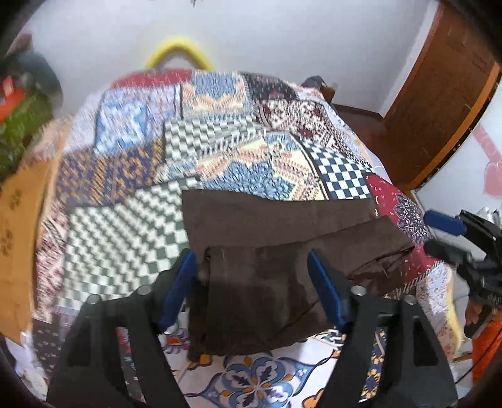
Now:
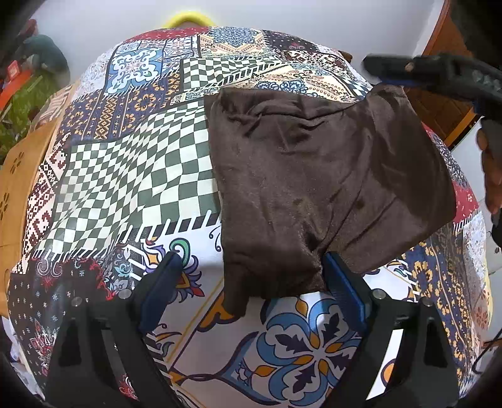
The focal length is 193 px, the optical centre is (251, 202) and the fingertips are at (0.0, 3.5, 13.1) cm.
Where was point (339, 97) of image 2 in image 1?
[303, 180]
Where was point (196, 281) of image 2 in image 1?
[186, 341]
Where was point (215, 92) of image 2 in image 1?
[193, 171]
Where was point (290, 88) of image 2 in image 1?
[258, 172]
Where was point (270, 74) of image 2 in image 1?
[243, 149]
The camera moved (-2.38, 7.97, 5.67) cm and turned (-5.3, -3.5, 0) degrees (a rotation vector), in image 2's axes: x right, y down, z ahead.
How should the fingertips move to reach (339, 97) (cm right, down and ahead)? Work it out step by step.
Match in image 1: (303, 180)
Lens distortion: too large to triangulate
Depth ≈ 20.6 cm
Right of the camera ≈ 11.5 cm
Down from the camera ≈ -13.7 cm
From the fingertips = (right, down, depth) - fingertips = (11.5, -13.7, 20.6) - (0.0, 3.5, 13.1) = (11.5, -17.2, 7.5) cm
Would the fingertips close on that exact spot? no
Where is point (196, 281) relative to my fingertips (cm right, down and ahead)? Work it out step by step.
Match in image 1: (186, 341)
Lens distortion: too large to triangulate
Depth ≈ 11.2 cm
Right of the camera ≈ -3.5 cm
Down from the camera ≈ 5.0 cm
From the fingertips = (right, down, depth) - fingertips = (-3.5, 5.0, 11.2) - (0.0, 3.5, 13.1) = (-3.5, 1.5, -1.9) cm
Would the fingertips close on that exact spot? maybe
